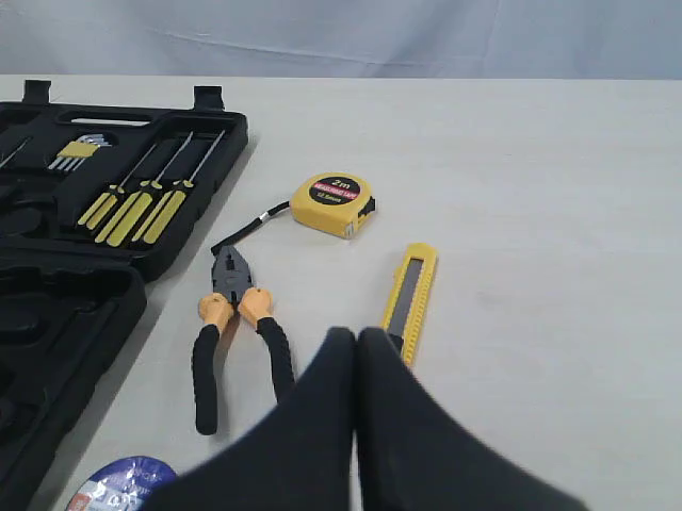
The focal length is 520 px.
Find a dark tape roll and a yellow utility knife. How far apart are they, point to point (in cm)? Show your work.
Dark tape roll: at (119, 484), depth ≈ 24.2 cm
Yellow utility knife: at (410, 299), depth ≈ 33.8 cm
Difference in the image plane ≈ 16.3 cm
Depth difference = 33.8 - 24.2 = 9.6 cm
Distance = sqrt(difference in the image plane^2 + depth difference^2) = sqrt(16.3^2 + 9.6^2) = 18.9 cm
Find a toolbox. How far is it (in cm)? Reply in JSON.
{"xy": [63, 266], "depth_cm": 33.6}
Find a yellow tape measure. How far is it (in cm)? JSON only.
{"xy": [331, 203], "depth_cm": 40.3}
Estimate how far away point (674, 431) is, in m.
0.271
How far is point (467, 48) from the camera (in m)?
0.933
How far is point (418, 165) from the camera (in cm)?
48.3
